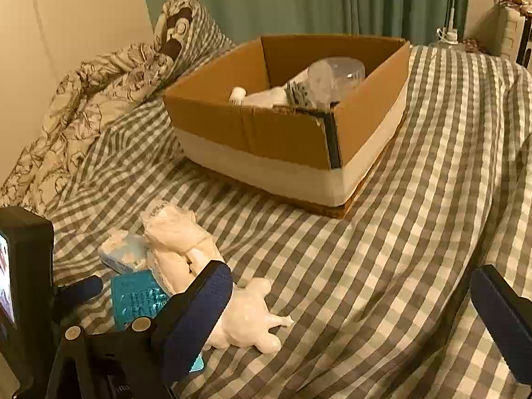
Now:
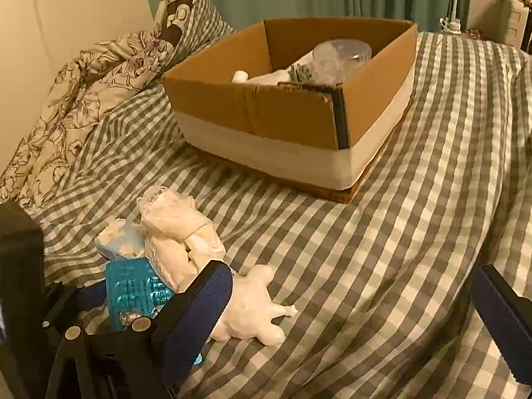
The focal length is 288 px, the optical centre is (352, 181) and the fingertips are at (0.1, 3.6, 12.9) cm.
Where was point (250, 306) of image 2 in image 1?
[249, 316]
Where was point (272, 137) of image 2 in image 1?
[268, 157]
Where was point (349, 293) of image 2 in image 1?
[342, 304]
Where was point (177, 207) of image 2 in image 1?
[178, 222]
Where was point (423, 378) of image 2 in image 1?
[411, 385]
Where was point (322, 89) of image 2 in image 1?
[314, 113]
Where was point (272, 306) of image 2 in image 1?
[269, 316]
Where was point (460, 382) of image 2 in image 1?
[444, 389]
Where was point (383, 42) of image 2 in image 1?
[377, 61]
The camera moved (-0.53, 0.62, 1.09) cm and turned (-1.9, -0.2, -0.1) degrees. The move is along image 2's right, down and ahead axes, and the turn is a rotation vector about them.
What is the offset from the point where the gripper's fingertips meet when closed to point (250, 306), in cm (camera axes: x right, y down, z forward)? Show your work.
Same point in image 1: (249, 316)
Lens distortion: too large to triangulate
Estimated depth ≈ 15.8 cm
Right of the camera ≈ -6.3 cm
Down from the camera ≈ 7.7 cm
From the fingertips = (right, down, depth) − fingertips = (-6.3, 7.7, 15.8) − (0.1, 3.6, 12.9) = (-6.4, 4.1, 2.9) cm
If I closed now, would that point be between the fingertips? no
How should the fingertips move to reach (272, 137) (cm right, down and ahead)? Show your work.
Same point in image 1: (268, 157)
Lens distortion: small
Without the rotation = (268, 157) rotated by (1.9, 0.2, 0.1) degrees = (269, 147)
Parallax in y = 147 − 137 = 10 px
Pixels from centre = 147 − 181 = -34 px
Depth = (focal length × move down − pixels from centre × move ahead) / parallax = (288 × 0.62 − (-34) × 1.09) / 10 = (178.56 − (-37.06)) / 10 = 215.62 / 10 = 21.6 cm
Right of the camera ≈ -6.2 cm
Down from the camera ≈ -3.4 cm
From the fingertips = (right, down, depth) − fingertips = (-6.2, -3.4, 21.6) − (0.1, 3.6, 12.9) = (-6.3, -7.0, 8.7) cm
If I closed now, would that point be between the fingertips? no
